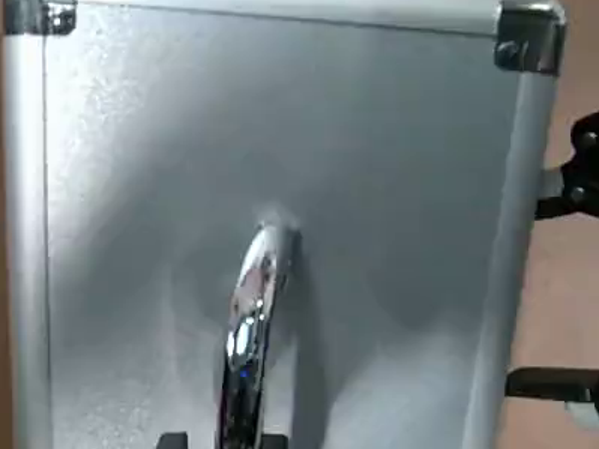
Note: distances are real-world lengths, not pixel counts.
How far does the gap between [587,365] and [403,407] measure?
0.772ft

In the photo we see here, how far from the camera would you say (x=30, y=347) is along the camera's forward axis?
16.0cm

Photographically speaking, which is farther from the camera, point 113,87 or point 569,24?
point 569,24

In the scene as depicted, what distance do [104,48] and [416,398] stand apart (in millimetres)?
131

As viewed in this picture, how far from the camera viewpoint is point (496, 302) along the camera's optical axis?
17.0 cm

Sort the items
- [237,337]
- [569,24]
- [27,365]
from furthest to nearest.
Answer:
[569,24], [27,365], [237,337]

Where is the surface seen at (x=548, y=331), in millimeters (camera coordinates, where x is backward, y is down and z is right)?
(-354, 64, 148)

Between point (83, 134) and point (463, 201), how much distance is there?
10.3cm

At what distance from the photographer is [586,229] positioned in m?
0.347

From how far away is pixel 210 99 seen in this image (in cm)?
15.1

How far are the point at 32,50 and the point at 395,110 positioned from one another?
0.304 feet

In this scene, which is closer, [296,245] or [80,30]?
[80,30]

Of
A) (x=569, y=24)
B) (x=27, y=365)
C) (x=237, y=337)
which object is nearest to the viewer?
(x=237, y=337)

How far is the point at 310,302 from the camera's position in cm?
16.7

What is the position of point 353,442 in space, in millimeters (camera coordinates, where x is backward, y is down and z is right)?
(-176, 67, 17)

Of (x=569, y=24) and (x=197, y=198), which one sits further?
(x=569, y=24)

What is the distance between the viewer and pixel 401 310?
0.556ft

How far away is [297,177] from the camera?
160 millimetres

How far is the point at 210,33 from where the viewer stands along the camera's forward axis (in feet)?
0.483

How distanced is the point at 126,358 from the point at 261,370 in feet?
0.156

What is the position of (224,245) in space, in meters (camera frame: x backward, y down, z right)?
(-0.161, 0.006, -0.021)

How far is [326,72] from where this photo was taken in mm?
151
